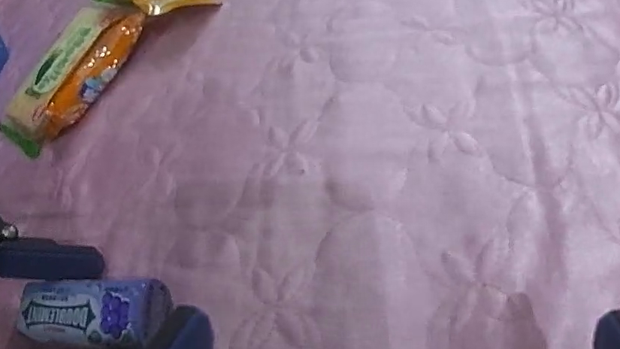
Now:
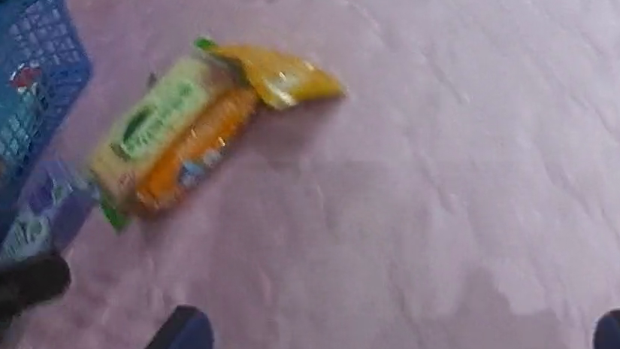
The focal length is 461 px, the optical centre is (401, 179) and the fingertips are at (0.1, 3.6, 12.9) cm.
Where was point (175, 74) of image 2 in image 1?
[76, 23]
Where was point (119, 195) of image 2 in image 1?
[32, 127]
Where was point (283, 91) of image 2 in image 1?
[166, 6]
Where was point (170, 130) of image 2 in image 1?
[72, 62]
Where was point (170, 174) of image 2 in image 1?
[72, 91]
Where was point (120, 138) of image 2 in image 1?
[32, 83]
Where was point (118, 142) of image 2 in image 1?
[30, 86]
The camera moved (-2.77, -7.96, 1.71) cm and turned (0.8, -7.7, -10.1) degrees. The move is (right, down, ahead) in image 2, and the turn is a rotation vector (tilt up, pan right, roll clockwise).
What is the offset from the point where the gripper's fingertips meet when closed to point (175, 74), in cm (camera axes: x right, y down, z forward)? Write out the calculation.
In image 1: (76, 23)
Lens distortion: too large to triangulate
Estimated depth ~ 28.4 cm
Right of the camera ~ -15.6 cm
Down from the camera ~ -7.3 cm
From the fingertips = (right, down, depth) - fingertips = (-15.6, -7.3, 28.4) - (0.1, 3.6, 12.9) = (-15.7, -10.9, 15.5) cm
Would the fingertips close on that exact spot? no
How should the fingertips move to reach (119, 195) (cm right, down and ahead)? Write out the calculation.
In image 1: (32, 127)
Lens distortion: too large to triangulate
Estimated depth ~ 24.0 cm
Right of the camera ~ -17.0 cm
Down from the camera ~ 0.9 cm
From the fingertips = (right, down, depth) - fingertips = (-17.0, 0.9, 24.0) - (0.1, 3.6, 12.9) = (-17.1, -2.7, 11.1) cm
Would the fingertips close on that exact spot? no
